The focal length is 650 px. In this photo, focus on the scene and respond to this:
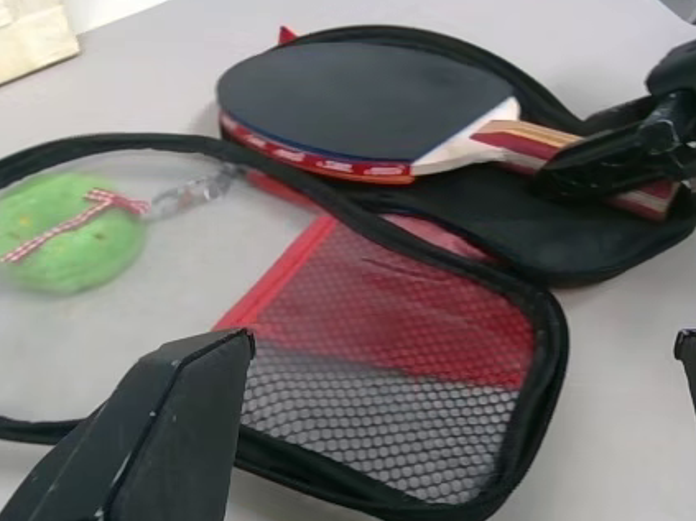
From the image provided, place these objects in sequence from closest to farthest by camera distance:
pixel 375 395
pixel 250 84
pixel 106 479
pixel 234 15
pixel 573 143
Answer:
pixel 106 479
pixel 375 395
pixel 573 143
pixel 250 84
pixel 234 15

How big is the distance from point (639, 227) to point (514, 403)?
105 millimetres

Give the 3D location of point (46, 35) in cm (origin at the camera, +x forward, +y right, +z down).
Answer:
(39.9, -17.3, -13.0)

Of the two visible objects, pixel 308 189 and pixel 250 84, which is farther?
pixel 250 84

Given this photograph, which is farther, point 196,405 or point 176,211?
point 176,211

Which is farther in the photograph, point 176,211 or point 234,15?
point 234,15

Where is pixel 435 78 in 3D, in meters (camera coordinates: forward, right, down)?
(0.351, 0.047, -0.098)

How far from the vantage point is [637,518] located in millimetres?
166

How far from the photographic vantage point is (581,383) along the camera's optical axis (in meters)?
0.20

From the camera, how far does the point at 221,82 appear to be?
359 mm

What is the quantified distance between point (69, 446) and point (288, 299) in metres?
0.17

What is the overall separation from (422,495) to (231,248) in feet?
0.43

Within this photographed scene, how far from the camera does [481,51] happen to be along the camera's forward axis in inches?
14.59

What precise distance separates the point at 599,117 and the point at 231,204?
16.7 centimetres

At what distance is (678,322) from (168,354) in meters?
0.20

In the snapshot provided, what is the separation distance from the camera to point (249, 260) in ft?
0.85

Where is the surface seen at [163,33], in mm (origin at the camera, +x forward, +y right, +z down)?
(439, -118, -146)

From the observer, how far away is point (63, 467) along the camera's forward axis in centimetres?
6.5

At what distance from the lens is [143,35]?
17.24 inches

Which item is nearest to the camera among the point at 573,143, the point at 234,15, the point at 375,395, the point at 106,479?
the point at 106,479

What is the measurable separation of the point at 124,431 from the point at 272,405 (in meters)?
0.13

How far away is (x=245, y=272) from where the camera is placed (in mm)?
254

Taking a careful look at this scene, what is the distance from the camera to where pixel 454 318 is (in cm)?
22.3
